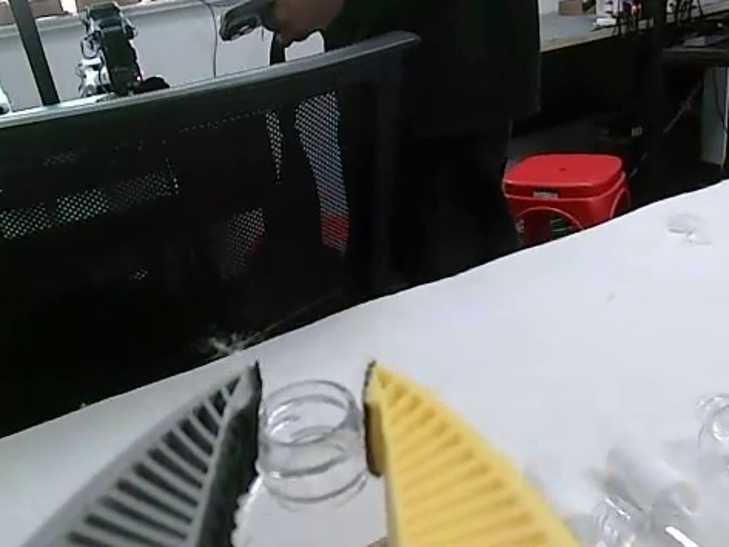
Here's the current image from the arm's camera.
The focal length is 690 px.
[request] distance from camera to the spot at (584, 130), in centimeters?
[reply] Roughly 249.6 cm.
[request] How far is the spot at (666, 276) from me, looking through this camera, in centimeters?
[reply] It's 51.2 cm away.
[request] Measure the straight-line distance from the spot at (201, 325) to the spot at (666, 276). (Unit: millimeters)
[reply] Straight line: 404 mm.
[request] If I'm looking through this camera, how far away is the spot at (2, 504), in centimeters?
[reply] I'd say 44.5 cm.
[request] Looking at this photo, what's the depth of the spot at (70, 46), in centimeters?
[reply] The depth is 211.0 cm.
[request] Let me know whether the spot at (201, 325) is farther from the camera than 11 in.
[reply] Yes.
